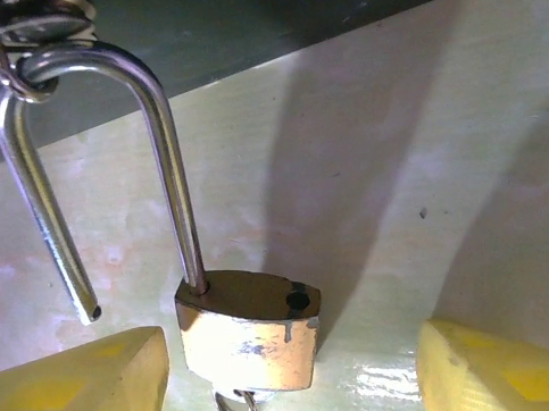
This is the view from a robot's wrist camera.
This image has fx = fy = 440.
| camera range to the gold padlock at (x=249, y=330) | 9 cm |
